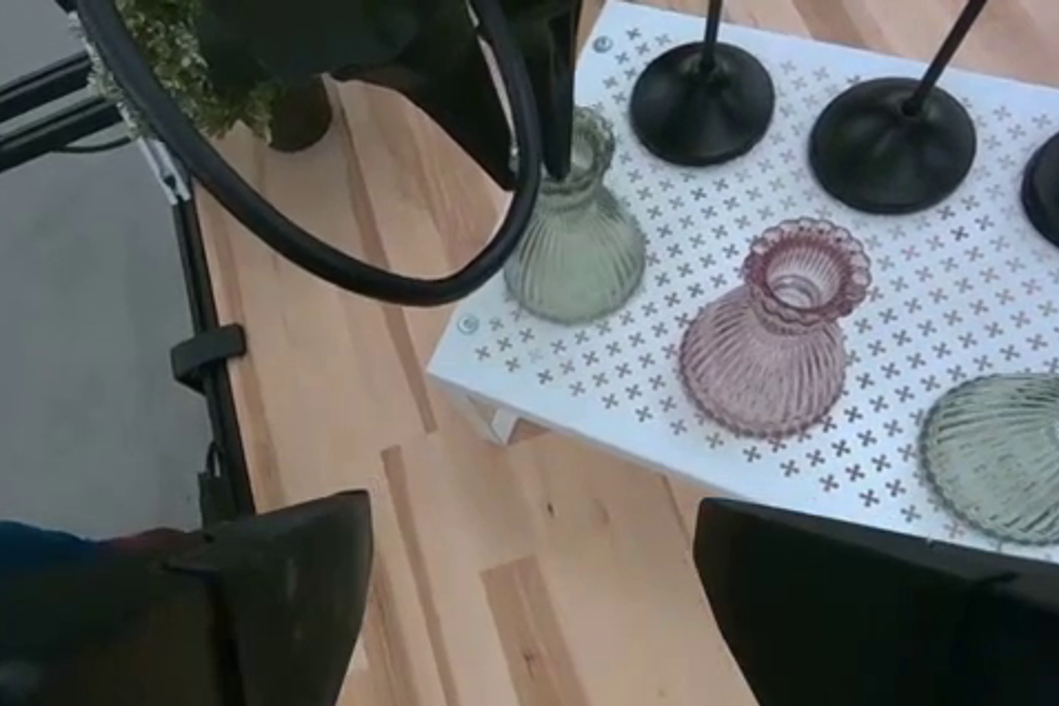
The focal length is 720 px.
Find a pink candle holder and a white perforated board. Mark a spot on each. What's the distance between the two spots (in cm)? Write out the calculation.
Pink candle holder: at (762, 345), depth: about 27.5 cm
White perforated board: at (984, 307), depth: about 30.6 cm
Gap across the image: about 11.0 cm
Depth gap = 30.6 - 27.5 = 3.1 cm
Distance = sqrt(gap across the image^2 + depth gap^2) = sqrt(11.0^2 + 3.1^2) = 11.4 cm
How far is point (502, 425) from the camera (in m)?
0.493
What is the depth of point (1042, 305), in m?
0.302
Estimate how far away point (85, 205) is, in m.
1.784
